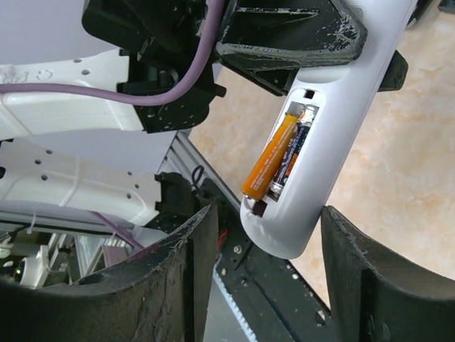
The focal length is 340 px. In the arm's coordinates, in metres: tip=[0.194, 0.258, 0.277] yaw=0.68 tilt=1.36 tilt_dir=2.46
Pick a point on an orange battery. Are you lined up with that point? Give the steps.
Orange battery: at (256, 185)
Spot straight below the gripper: (269, 211)
Error right in the image ~ -0.004 m
Error up in the image ~ 0.011 m
Image right, in the arm's axes = (cos(yaw), sin(yaw)) = (cos(0.68), sin(0.68)) = (0.778, 0.629)
Image up, in the arm's axes = (-sin(yaw), cos(yaw)) = (-0.629, 0.778)
Move = error right * image right + error up * image up = -0.004 * (0.778, 0.629) + 0.011 * (-0.629, 0.778) = (-0.010, 0.006) m
New position = tip + move = (0.194, 0.258) + (-0.010, 0.006) = (0.184, 0.264) m
Distance to move = sqrt((-0.010)**2 + 0.006**2) = 0.012 m
Lined up (within 0.02 m)? 0.012 < 0.02, so yes
